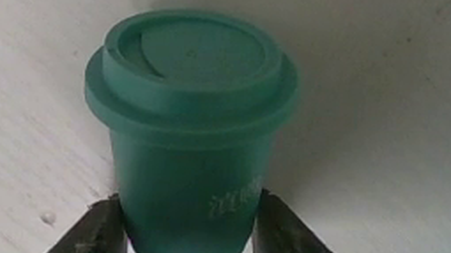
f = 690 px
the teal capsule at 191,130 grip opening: 3 cm
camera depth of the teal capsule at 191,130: 10 cm
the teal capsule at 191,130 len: 5 cm
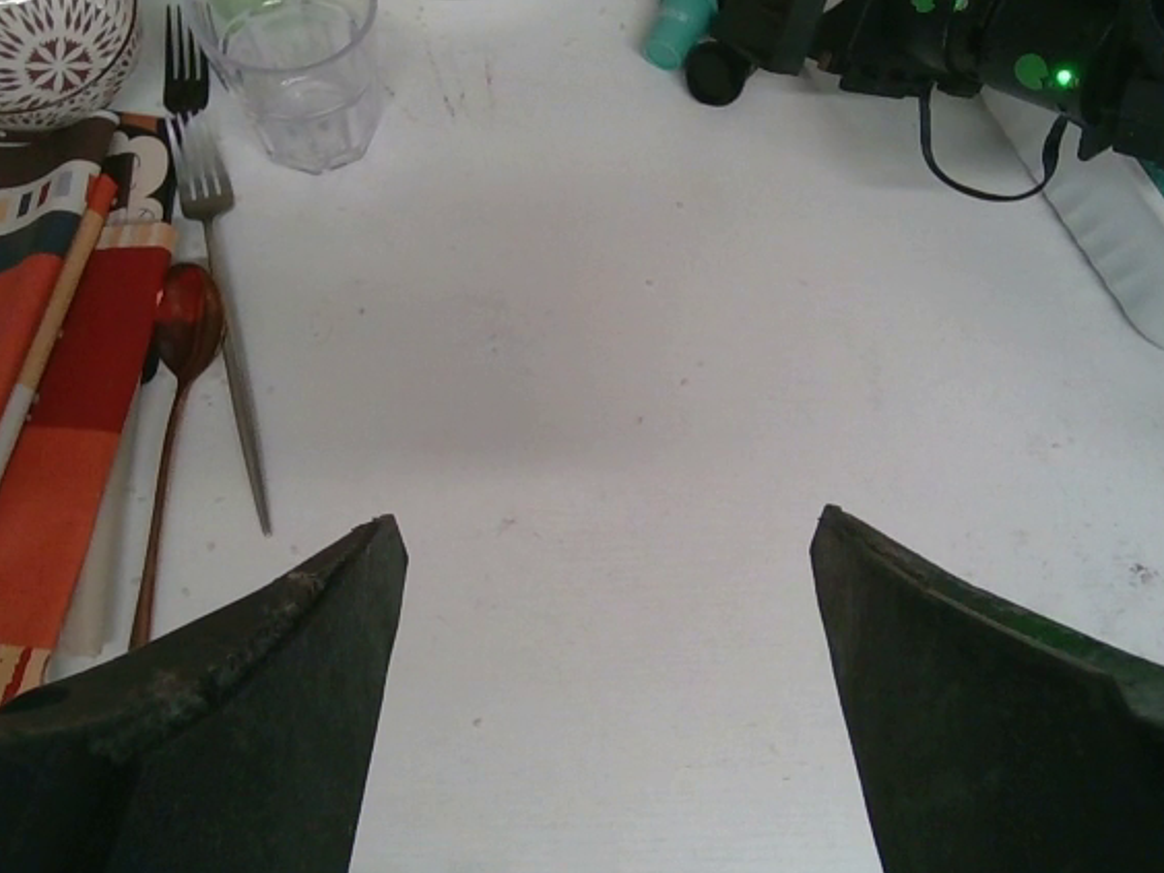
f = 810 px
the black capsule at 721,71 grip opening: 4 cm
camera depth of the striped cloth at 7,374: 35 cm
